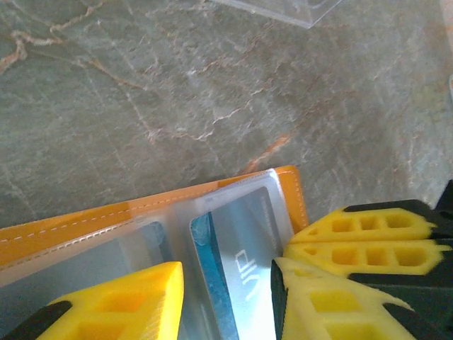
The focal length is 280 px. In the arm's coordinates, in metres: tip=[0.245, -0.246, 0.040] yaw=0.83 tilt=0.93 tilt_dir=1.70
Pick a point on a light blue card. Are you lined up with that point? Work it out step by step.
Light blue card: pixel (244, 276)
Going straight down, the gripper lands at: (183, 266)
Gap right in the image ≈ 0.026 m
Gap up in the image ≈ -0.006 m
Image right, in the arm's axes = (cos(yaw), sin(yaw)) = (cos(0.83), sin(0.83)) = (0.675, 0.738)
Image up, in the arm's axes = (-sin(yaw), cos(yaw)) = (-0.738, 0.675)
Move = gap right × image right + gap up × image up = 0.026 × (0.675, 0.738) + (-0.006) × (-0.738, 0.675) = (0.022, 0.015) m
Goal = tip + move = (0.245, -0.246) + (0.022, 0.015) = (0.267, -0.231) m
Length of the move = √(0.022² + 0.015²) = 0.027 m
Lined up (within 0.02 m)? 0.027 ≥ 0.02, so no
